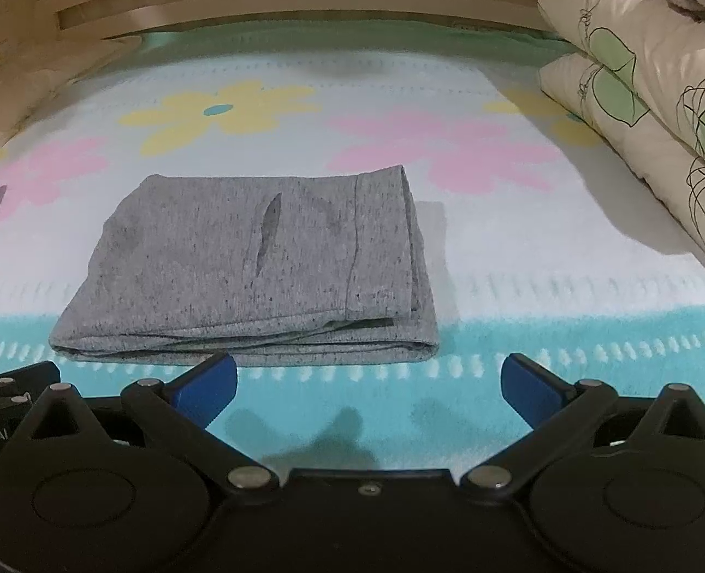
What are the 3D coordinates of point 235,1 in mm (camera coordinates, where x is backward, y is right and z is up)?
(-970, -361, 840)

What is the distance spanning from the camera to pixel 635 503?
0.045 m

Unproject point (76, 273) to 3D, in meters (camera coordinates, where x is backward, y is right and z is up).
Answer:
(-0.347, -0.279, 0.011)

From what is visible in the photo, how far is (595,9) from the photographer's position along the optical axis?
0.456 m

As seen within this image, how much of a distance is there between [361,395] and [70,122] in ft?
2.525

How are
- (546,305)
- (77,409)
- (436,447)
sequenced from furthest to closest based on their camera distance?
(546,305) → (436,447) → (77,409)

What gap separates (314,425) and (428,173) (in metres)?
0.325

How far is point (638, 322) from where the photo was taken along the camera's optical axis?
0.314 m

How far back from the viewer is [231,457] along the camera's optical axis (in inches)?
2.61

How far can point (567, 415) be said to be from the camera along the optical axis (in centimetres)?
7.6

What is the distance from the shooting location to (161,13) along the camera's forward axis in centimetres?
96.3

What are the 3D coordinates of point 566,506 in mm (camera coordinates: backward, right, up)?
(-48, 31, -33)

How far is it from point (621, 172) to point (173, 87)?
819 millimetres

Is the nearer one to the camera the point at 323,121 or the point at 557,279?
the point at 557,279

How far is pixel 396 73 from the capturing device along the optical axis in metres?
0.727

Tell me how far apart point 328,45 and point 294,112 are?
0.416 meters

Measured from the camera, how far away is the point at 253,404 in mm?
267

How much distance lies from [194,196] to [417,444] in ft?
1.024

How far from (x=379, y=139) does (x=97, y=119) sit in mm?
535

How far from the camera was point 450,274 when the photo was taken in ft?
1.154

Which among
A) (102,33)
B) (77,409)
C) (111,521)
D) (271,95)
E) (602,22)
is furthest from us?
(102,33)

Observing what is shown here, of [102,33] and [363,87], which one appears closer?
[363,87]

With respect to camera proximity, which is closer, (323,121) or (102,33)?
(323,121)
